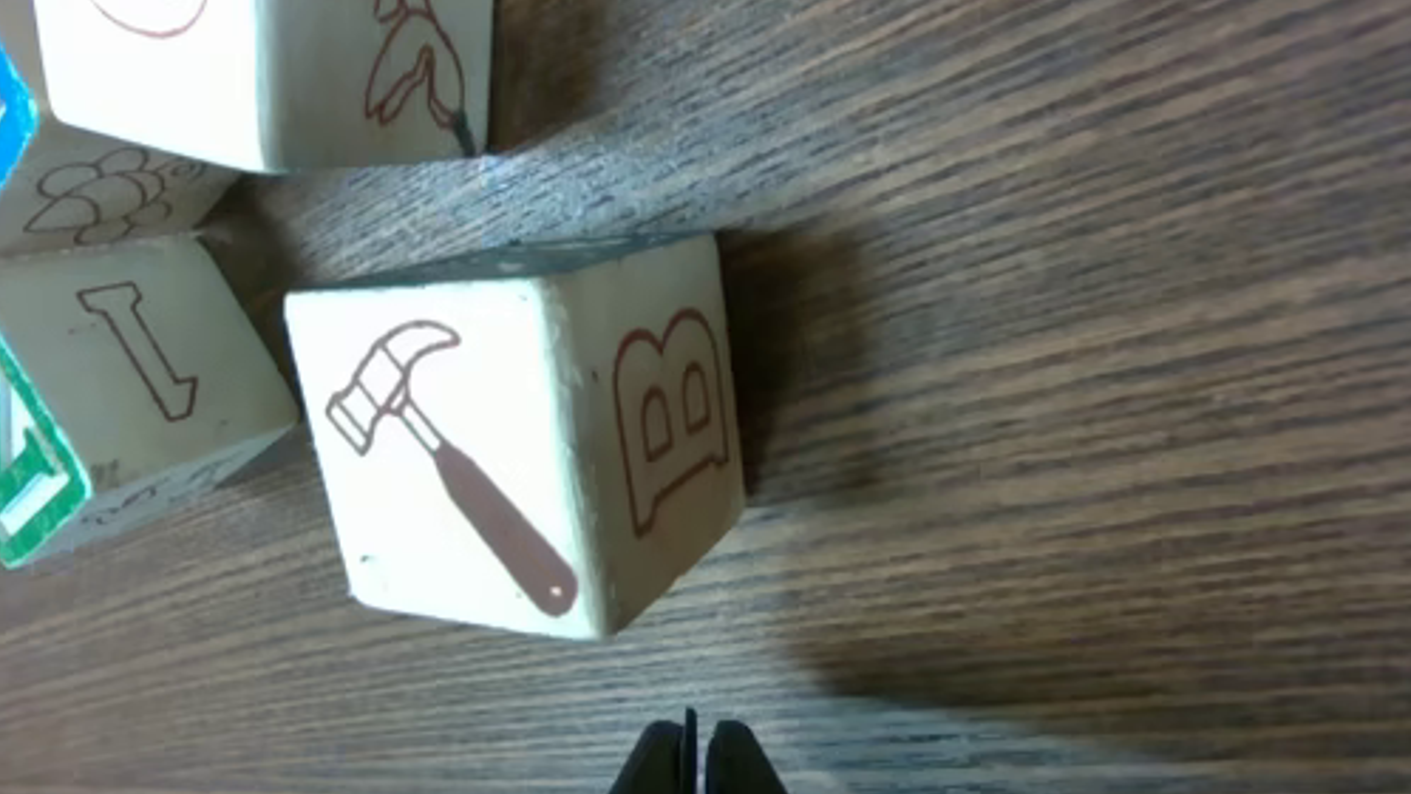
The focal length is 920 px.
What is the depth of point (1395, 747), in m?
0.079
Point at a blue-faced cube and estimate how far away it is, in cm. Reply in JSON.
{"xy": [12, 182], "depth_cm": 9.3}
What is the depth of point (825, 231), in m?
0.087
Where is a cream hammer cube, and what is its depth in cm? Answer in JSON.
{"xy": [517, 372], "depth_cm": 7.0}
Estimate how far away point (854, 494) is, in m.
0.094
